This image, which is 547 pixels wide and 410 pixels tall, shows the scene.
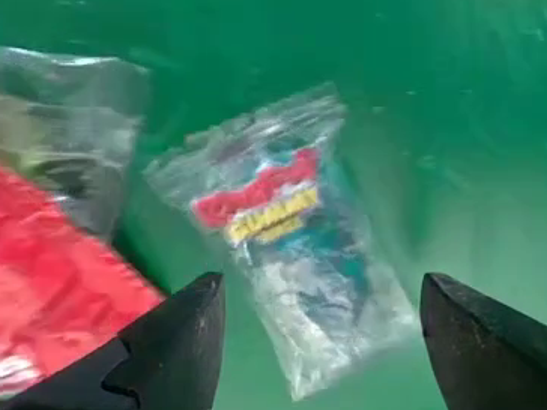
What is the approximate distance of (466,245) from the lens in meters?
0.109

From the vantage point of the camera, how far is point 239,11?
9.0 centimetres

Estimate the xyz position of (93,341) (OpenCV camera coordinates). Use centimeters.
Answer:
(-4.3, 3.3, 11.7)

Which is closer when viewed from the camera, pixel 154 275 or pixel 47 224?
pixel 47 224

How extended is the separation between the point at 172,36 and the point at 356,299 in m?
0.072

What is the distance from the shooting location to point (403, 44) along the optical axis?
0.090 meters

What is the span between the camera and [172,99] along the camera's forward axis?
0.099 metres

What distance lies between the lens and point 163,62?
0.096 meters

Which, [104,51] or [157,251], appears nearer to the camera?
[104,51]

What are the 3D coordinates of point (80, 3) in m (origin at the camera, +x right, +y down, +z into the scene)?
(-0.036, -0.037, 0.092)

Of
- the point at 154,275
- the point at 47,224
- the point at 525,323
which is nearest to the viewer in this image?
the point at 525,323

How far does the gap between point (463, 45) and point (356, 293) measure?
2.36 inches

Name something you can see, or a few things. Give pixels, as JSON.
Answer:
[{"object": "clear wrapped sweet", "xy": [299, 251]}]

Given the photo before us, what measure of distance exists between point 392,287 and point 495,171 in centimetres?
3.6

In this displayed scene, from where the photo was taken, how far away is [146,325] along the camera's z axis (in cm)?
7.9

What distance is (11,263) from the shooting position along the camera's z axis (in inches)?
4.07

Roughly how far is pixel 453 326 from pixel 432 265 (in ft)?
0.087

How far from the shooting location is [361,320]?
121 mm
